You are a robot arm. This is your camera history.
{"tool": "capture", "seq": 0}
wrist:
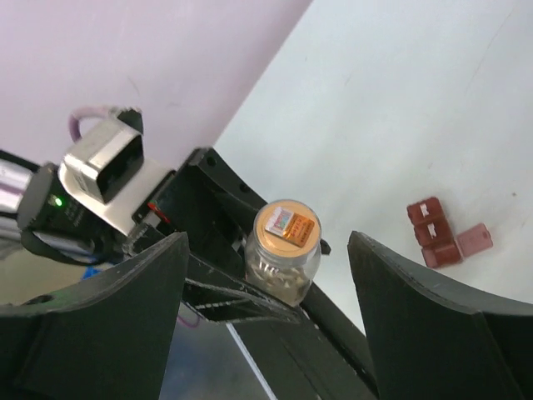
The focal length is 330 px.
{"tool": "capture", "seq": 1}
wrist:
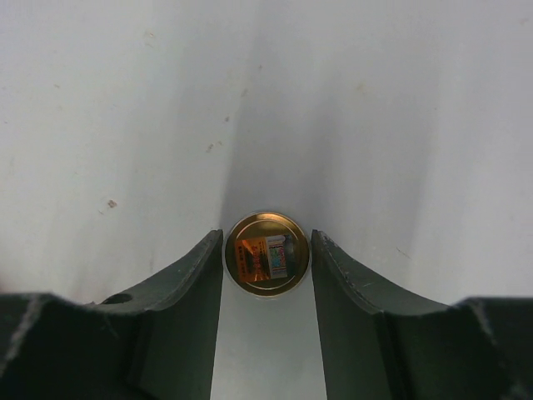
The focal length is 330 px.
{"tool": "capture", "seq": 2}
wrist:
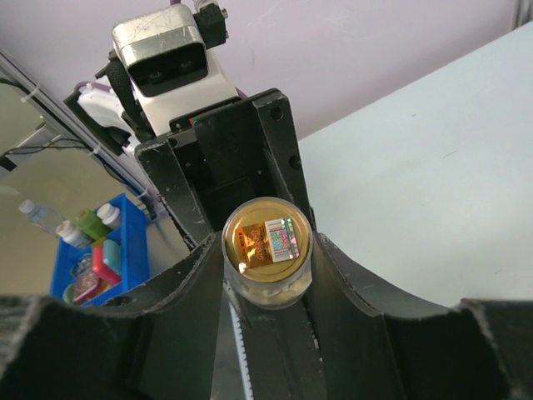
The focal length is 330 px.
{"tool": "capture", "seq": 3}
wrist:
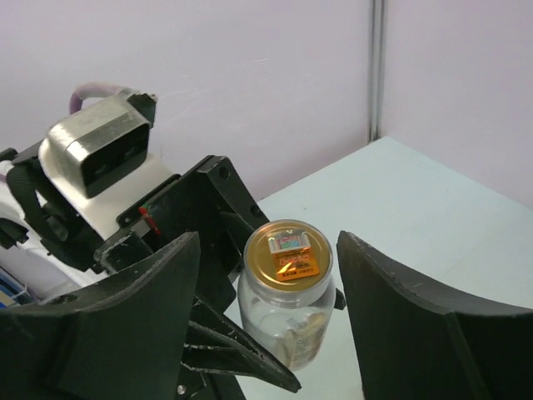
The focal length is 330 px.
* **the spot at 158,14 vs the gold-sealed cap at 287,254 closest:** gold-sealed cap at 287,254
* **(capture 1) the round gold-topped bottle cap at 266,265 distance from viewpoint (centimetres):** 14.1
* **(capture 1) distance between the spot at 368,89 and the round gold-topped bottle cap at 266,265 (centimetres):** 9.4
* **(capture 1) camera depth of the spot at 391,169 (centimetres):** 15.1
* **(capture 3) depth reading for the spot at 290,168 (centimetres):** 94.8
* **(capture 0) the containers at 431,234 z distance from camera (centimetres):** 39.5
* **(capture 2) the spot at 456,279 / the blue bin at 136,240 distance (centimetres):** 63.5
